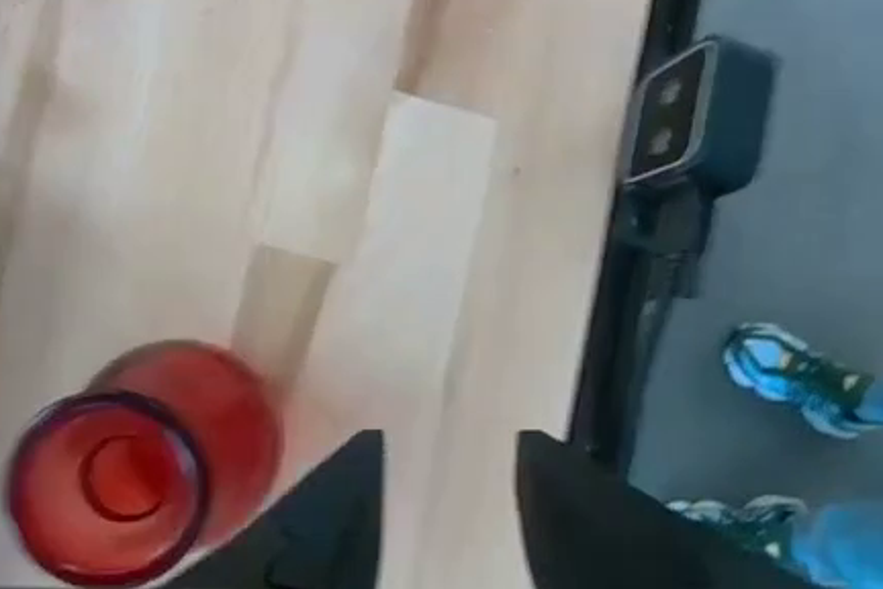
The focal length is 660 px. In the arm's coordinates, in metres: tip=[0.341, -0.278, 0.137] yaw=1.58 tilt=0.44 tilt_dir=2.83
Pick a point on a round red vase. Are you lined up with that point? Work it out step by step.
Round red vase: at (146, 459)
Spot straight below the gripper: (369, 422)
Error right in the picture ~ -0.061 m
Error up in the picture ~ -0.004 m
Picture right, in the arm's axes = (cos(yaw), sin(yaw)) = (cos(1.58), sin(1.58)) = (-0.009, 1.000)
Picture up, in the arm's axes = (-sin(yaw), cos(yaw)) = (-1.000, -0.009)
Move = error right * picture right + error up * picture up = -0.061 * (-0.009, 1.000) + (-0.004) * (-1.000, -0.009) = (0.005, -0.061) m
Goal = tip + move = (0.341, -0.278) + (0.005, -0.061) = (0.346, -0.339) m
Length of the move = sqrt(0.005**2 + (-0.061)**2) = 0.061 m
Lined up (within 0.02 m)? 0.061 >= 0.02, so no
